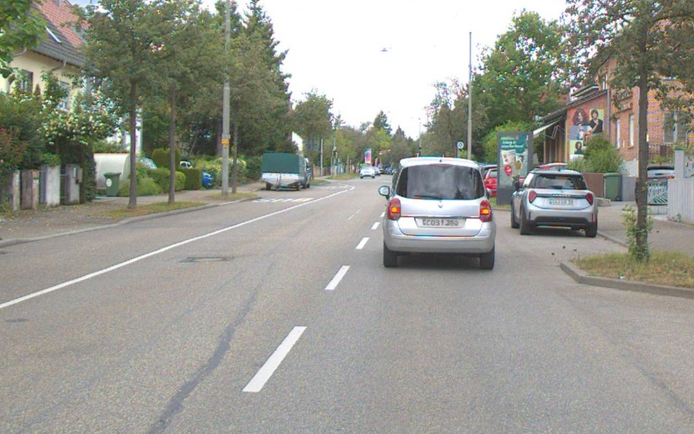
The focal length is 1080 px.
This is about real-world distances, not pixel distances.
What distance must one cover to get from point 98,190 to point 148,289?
80.0ft

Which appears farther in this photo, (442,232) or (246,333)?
(442,232)

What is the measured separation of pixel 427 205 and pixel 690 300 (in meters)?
3.90

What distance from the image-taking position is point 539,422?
21.9ft

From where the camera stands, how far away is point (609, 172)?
4204 cm

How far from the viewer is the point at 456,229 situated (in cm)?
1505

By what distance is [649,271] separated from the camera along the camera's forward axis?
14353 millimetres

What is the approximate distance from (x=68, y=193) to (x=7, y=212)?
5.80 meters

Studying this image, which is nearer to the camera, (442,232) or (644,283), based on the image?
(644,283)

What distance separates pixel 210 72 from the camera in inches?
1447

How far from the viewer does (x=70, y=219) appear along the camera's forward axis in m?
29.3

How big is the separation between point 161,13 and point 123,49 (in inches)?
57.1

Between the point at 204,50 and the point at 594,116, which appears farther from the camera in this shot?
the point at 594,116

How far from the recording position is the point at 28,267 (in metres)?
16.8

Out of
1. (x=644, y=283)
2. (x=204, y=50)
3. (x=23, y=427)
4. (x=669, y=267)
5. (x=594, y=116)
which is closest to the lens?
(x=23, y=427)

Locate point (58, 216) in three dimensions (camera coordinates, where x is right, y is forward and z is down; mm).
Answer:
(-7949, 30690, -40)

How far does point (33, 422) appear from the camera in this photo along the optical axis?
6.73 m

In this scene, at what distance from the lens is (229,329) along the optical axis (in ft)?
33.8

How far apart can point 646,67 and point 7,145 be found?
19.0 meters

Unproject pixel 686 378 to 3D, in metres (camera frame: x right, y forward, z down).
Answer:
(2.52, 7.94, 1.15)

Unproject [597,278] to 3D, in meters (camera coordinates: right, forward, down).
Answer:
(3.30, 14.09, 0.78)

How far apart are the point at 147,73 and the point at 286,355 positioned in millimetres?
22164

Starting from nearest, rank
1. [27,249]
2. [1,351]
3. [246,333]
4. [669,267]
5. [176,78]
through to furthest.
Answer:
1. [1,351]
2. [246,333]
3. [669,267]
4. [27,249]
5. [176,78]
